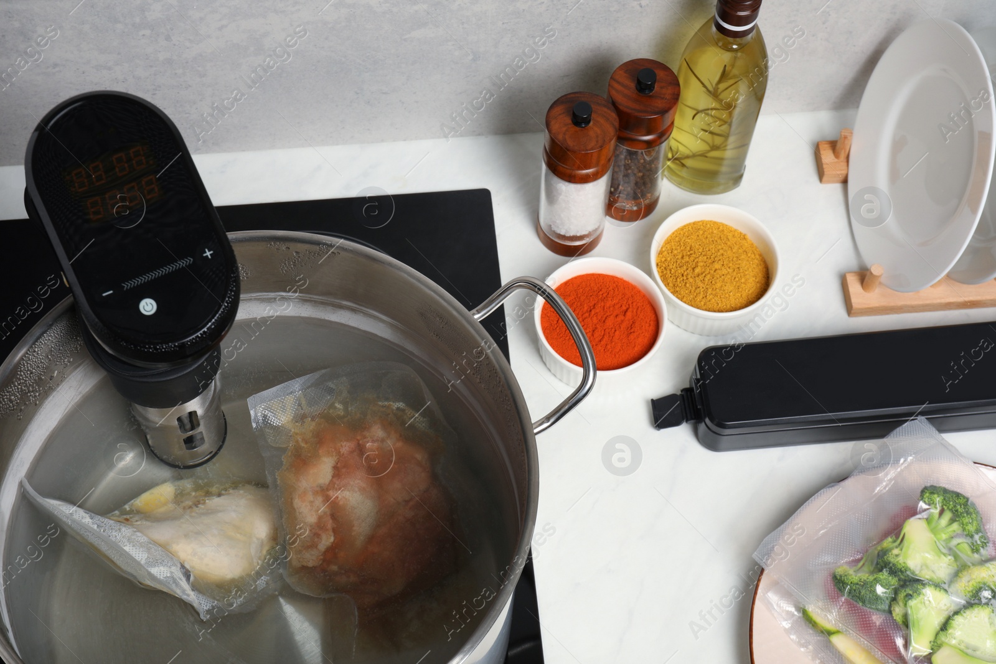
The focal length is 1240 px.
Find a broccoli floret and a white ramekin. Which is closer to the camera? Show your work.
Broccoli floret: pixel (869, 580), depth ~ 72.5 cm
White ramekin: pixel (614, 271), depth ~ 82.5 cm
Comparison: 72.5 < 82.5
Answer: broccoli floret
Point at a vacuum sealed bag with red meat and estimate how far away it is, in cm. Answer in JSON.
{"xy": [358, 482], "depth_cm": 75.6}
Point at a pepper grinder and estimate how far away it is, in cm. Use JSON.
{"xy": [640, 135], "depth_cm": 79.3}
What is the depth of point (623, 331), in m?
0.808
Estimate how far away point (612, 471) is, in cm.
79.8
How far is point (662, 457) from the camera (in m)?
0.802
